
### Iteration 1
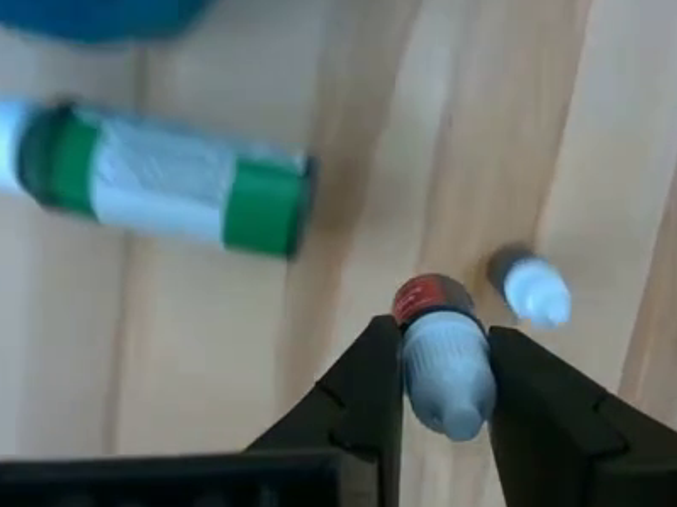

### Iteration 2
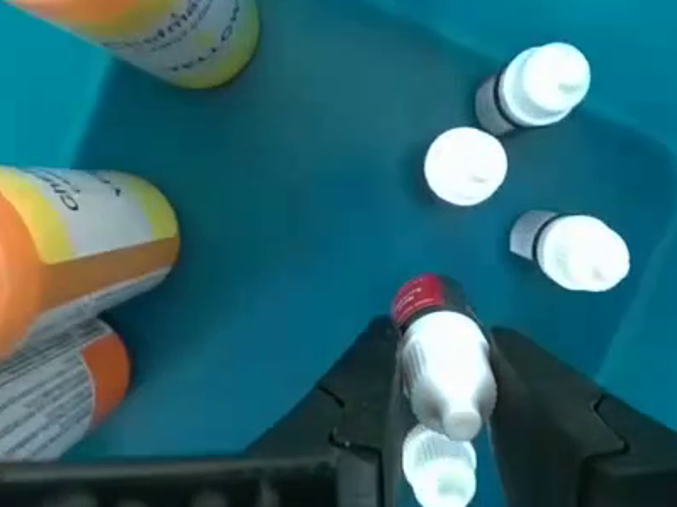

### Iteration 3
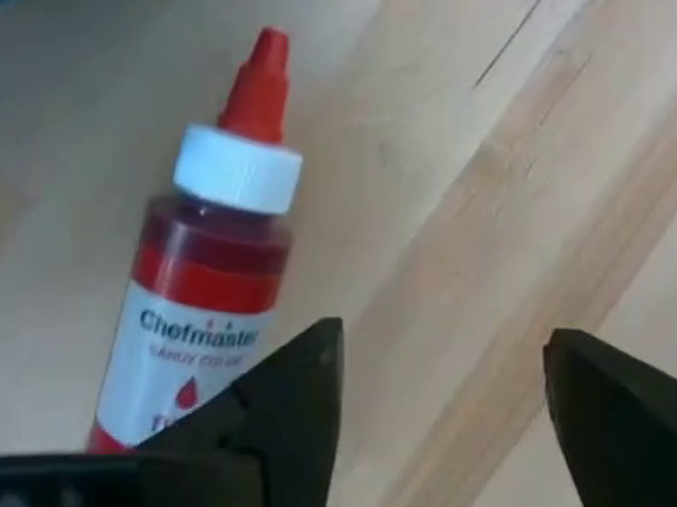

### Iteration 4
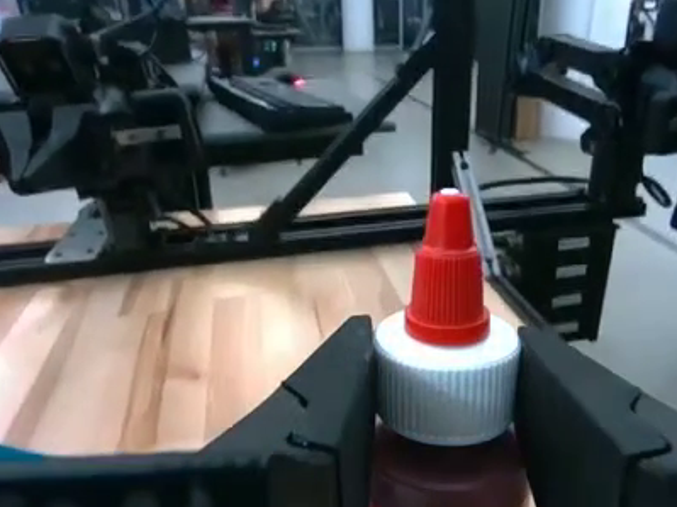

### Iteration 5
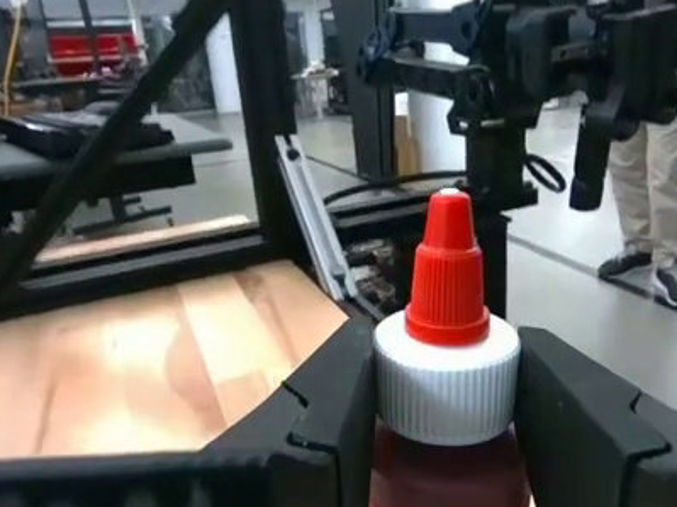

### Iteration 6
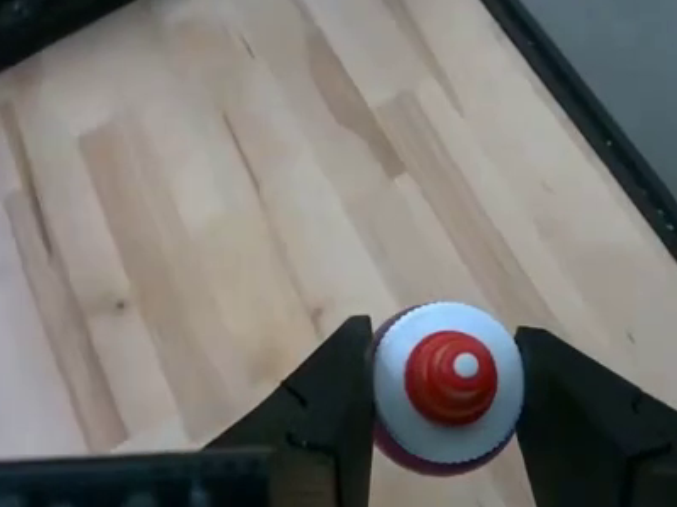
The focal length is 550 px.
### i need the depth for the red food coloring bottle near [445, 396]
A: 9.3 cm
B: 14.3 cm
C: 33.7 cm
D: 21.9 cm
A

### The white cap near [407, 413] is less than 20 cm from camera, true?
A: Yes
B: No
A

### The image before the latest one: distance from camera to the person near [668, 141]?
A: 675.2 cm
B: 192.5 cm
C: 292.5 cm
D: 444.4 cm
B

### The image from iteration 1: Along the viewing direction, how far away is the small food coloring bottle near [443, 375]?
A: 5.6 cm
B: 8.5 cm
B

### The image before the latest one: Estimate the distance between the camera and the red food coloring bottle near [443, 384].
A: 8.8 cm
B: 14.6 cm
A

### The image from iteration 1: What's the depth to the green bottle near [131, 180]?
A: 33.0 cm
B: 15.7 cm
B

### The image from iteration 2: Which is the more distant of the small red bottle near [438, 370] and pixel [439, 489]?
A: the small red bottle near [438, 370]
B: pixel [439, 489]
B

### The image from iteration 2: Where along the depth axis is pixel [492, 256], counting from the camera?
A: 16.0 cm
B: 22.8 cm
A

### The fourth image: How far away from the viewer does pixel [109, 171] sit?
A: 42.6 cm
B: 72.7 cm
A

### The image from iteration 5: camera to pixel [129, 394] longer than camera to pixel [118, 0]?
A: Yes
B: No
B

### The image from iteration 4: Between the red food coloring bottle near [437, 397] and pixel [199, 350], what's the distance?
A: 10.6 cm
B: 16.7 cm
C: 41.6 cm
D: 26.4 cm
C

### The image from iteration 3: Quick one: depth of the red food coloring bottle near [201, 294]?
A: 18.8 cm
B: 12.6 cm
B

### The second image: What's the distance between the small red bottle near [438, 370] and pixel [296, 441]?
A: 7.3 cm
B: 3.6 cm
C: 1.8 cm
B

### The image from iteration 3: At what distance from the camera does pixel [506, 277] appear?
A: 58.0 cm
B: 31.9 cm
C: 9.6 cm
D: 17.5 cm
D

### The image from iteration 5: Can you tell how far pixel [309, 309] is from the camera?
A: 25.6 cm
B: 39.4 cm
B

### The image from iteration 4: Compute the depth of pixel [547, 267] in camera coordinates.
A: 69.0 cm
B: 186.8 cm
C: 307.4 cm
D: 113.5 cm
A

